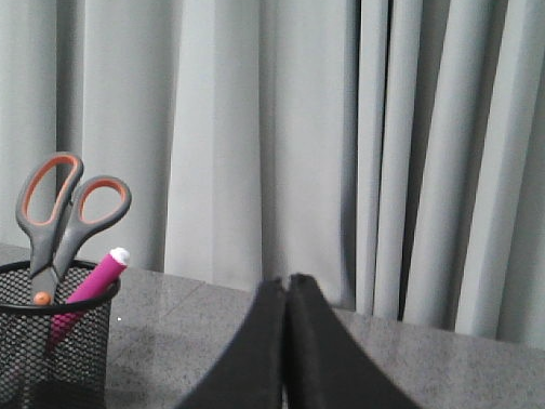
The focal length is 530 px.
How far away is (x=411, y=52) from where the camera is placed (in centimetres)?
56.5

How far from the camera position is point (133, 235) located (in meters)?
0.701

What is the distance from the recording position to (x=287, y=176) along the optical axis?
2.166 ft

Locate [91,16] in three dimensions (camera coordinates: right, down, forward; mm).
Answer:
(-215, -223, 628)

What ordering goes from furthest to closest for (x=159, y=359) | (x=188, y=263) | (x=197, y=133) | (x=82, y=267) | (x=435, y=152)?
(x=188, y=263)
(x=197, y=133)
(x=435, y=152)
(x=159, y=359)
(x=82, y=267)

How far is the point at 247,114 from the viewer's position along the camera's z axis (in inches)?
24.48

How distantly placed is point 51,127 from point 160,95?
151 mm

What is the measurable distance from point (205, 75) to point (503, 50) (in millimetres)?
327

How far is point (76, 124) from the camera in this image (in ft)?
2.324

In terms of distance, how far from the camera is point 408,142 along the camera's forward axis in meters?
0.587

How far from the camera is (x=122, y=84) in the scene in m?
0.653

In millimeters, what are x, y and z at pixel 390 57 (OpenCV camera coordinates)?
(130, -161, 572)

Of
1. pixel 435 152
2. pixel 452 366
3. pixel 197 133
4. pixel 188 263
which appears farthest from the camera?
pixel 188 263

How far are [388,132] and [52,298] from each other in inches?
14.88

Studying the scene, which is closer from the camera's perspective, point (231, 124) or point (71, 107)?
point (231, 124)

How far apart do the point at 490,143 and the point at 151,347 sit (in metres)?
0.400

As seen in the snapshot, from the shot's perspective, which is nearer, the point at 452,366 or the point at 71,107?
the point at 452,366

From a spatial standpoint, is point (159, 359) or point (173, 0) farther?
point (173, 0)

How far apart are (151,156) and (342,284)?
29.2cm

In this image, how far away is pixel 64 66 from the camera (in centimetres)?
69.4

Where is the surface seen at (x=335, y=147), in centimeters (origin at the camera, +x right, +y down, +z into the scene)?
(7.5, -6.7, 62.2)

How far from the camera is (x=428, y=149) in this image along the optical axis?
23.35 inches

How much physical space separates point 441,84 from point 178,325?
37.7 cm
